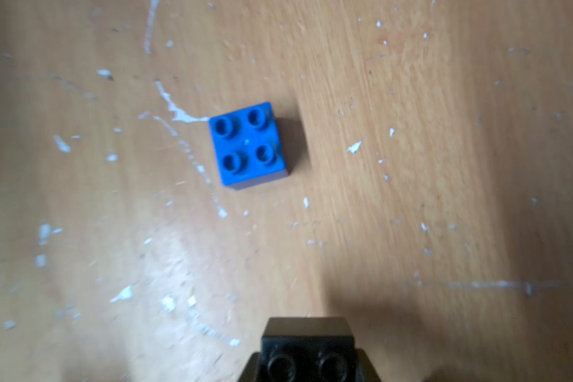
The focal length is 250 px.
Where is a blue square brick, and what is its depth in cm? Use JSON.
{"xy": [245, 138], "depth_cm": 11.7}
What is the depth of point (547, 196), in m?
0.128
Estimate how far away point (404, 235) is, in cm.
13.2
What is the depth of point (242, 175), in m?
0.118
